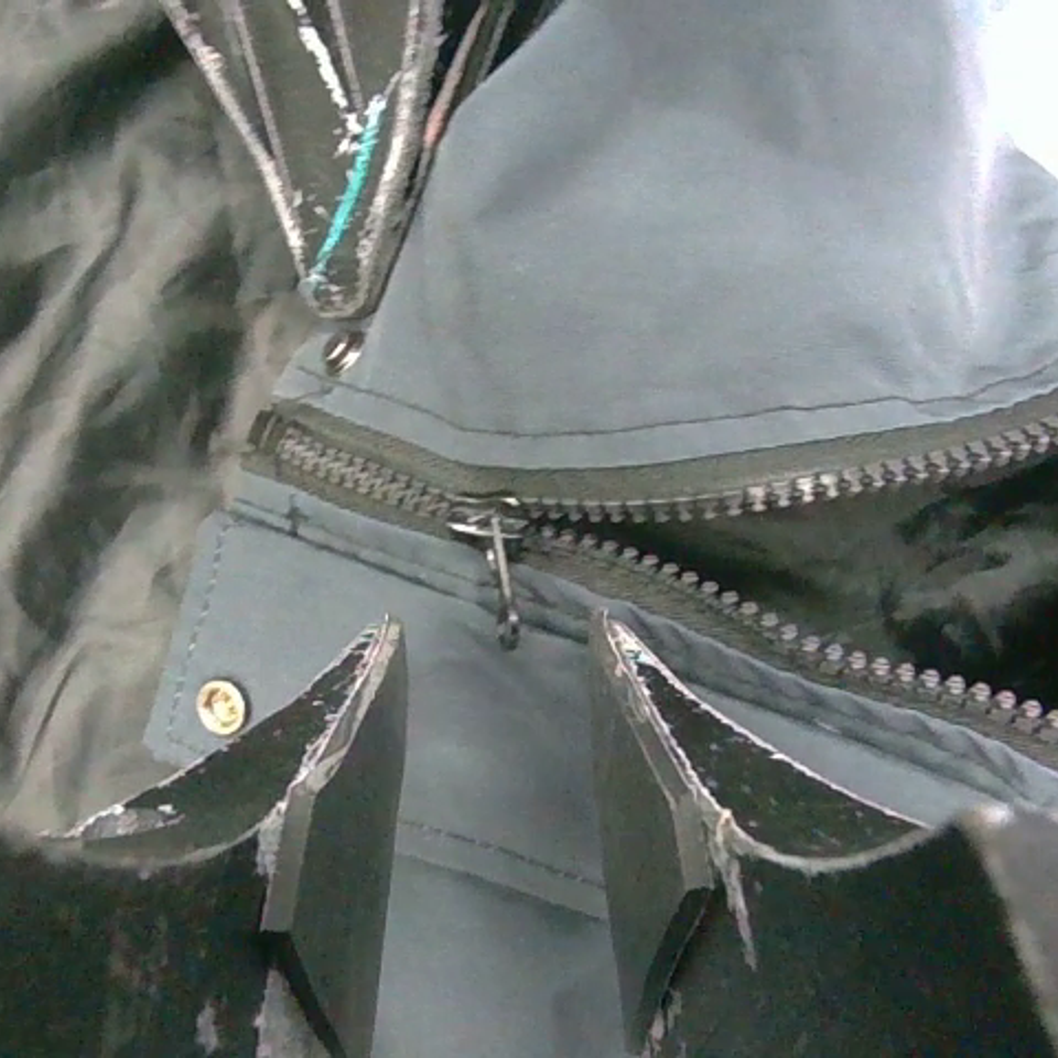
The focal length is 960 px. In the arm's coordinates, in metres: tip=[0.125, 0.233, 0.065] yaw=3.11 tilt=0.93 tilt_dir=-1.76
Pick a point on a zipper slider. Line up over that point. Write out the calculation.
Zipper slider: pixel (486, 532)
Spot straight below the gripper: (457, 622)
Error right in the picture ≈ 0.002 m
Error up in the picture ≈ 0.017 m
Picture right, in the arm's axes = (cos(yaw), sin(yaw)) = (cos(3.11), sin(3.11)) = (-1.000, 0.032)
Picture up, in the arm's axes = (-sin(yaw), cos(yaw)) = (-0.032, -1.000)
Move = error right · picture right + error up · picture up = 0.002 · (-1.000, 0.032) + 0.017 · (-0.032, -1.000) = (-0.003, -0.017) m
Goal = tip + move = (0.125, 0.233) + (-0.003, -0.017) = (0.122, 0.216) m
Distance to move = √((-0.003)² + (-0.017)²) = 0.017 m
Already lined up (within 0.02 m)? 0.017 < 0.02, so yes
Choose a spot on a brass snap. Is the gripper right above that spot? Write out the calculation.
Brass snap: pixel (221, 706)
Spot straight below the gripper: (457, 622)
Error right in the picture ≈ -0.046 m
Error up in the picture ≈ -0.016 m
Picture right, in the arm's axes = (cos(yaw), sin(yaw)) = (cos(3.11), sin(3.11)) = (-1.000, 0.032)
Picture up, in the arm's axes = (-sin(yaw), cos(yaw)) = (-0.032, -1.000)
Move = error right · picture right + error up · picture up = -0.046 · (-1.000, 0.032) + (-0.016) · (-0.032, -1.000) = (0.047, 0.015) m
Goal = tip + move = (0.125, 0.233) + (0.047, 0.015) = (0.172, 0.248) m
Distance to move = √(0.047² + 0.015²) = 0.049 m
Lined up (within 0.02 m)? 0.049 ≥ 0.02, so no
